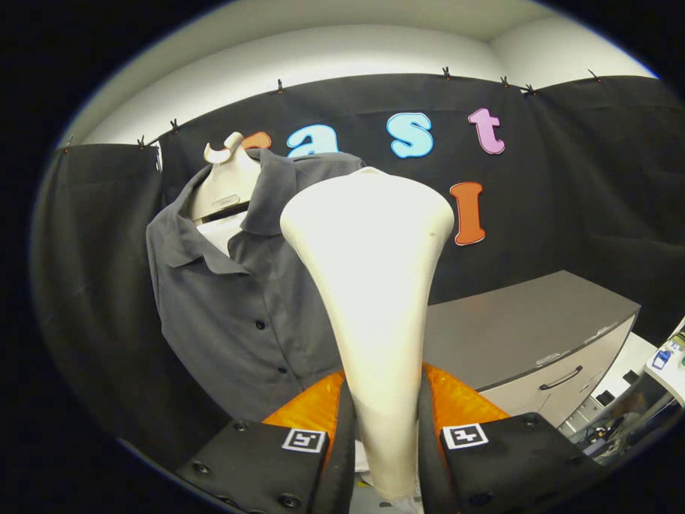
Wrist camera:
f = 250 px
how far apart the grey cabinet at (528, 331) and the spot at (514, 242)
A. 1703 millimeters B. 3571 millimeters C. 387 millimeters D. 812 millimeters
D
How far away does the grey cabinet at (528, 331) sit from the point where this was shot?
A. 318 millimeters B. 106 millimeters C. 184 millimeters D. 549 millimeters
D
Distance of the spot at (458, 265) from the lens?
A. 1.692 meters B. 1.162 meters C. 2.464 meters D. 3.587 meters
B
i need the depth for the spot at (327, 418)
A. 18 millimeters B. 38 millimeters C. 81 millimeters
C
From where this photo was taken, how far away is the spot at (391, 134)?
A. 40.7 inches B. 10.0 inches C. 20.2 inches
A
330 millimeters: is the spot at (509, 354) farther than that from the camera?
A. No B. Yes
B
